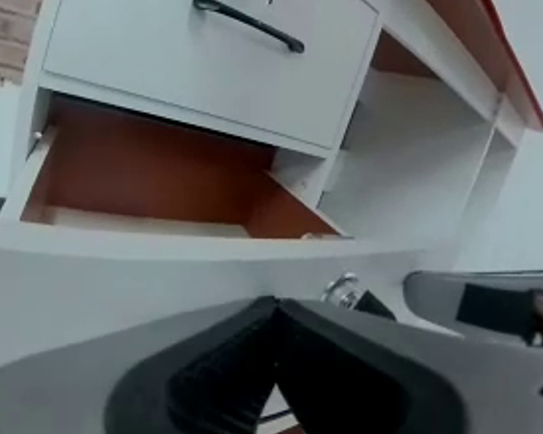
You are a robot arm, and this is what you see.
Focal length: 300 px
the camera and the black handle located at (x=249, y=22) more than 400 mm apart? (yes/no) no
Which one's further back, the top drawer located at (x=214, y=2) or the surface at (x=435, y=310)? top drawer located at (x=214, y=2)
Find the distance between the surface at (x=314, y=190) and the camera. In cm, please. 37
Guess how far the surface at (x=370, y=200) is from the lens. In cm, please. 89
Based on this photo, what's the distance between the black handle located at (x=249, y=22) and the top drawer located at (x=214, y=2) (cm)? 3
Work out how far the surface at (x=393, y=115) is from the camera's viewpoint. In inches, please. 33
